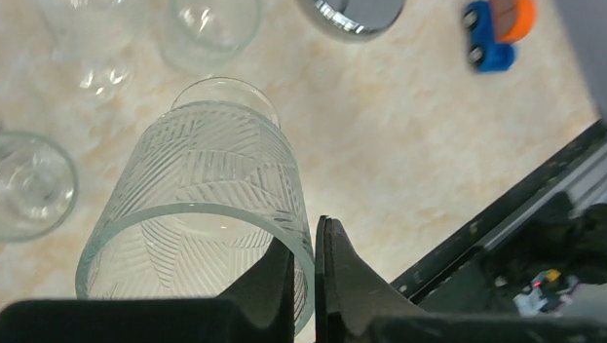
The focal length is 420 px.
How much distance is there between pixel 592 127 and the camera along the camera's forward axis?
668 mm

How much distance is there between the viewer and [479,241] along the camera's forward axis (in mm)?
549

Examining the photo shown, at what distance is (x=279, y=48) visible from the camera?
0.452 metres

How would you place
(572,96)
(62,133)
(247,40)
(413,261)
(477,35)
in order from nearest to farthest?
(247,40) → (62,133) → (413,261) → (477,35) → (572,96)

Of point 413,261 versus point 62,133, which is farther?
point 413,261

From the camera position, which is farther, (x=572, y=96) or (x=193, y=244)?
(x=572, y=96)

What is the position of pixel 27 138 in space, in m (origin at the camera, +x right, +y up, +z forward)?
(-0.228, 0.027, 0.350)

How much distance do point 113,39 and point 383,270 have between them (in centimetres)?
36.8

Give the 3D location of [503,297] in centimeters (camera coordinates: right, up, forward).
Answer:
(26.3, -16.6, 54.4)

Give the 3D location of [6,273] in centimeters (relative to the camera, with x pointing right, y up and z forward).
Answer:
(-24.1, -8.3, 34.2)

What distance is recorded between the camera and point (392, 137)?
502mm

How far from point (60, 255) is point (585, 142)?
72.9 cm

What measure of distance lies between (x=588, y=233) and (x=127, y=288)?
0.501 m

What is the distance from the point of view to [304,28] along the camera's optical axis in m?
0.466

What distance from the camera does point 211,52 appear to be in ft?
1.103

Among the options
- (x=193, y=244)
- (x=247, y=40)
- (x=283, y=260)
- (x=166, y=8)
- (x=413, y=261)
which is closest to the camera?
(x=283, y=260)

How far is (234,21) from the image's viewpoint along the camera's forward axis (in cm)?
32.2

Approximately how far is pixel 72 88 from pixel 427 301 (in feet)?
1.441

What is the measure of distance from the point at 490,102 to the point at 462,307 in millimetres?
276

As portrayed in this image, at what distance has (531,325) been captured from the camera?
3.3cm

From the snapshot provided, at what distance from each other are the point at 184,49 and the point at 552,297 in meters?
0.581

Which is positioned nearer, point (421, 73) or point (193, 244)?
point (193, 244)

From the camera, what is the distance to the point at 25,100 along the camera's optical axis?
35.7 centimetres
